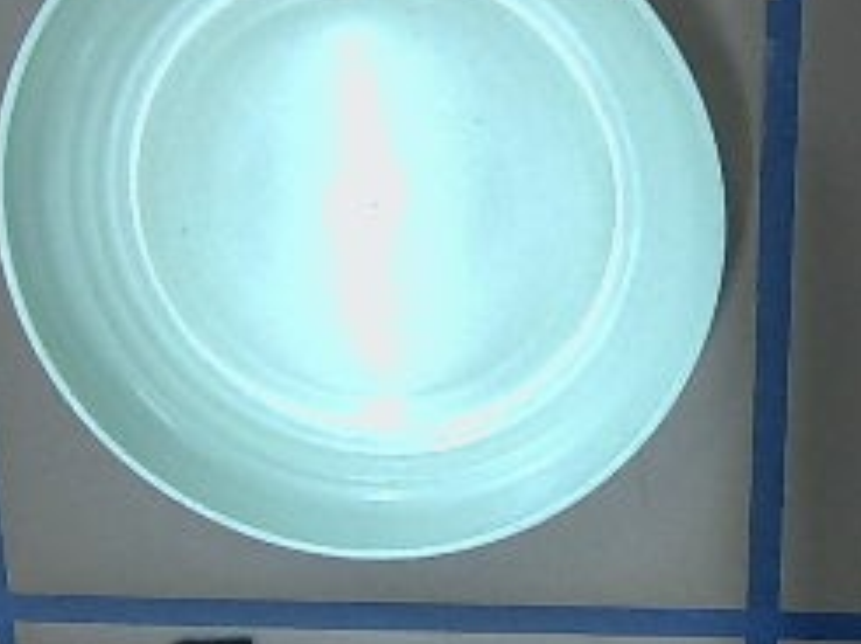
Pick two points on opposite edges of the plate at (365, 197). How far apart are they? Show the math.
Real size ≈ 19.6 cm
Opposite edges: (30, 39), (690, 369)
Apparent size = √((690 - 30)² + (369 - 39)²) = 738 px
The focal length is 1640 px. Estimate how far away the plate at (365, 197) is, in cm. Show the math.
Depth = focal length × real size / apparent size = 1640 × 19.6 / 738 = 43.6 cm
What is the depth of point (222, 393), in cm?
46.9
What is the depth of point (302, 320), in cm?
46.5
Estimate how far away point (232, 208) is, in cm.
45.6
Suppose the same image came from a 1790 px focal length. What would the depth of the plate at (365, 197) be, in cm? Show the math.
Depth = focal length × real size / apparent size = 1790 × 19.6 / 738 = 47.5 cm
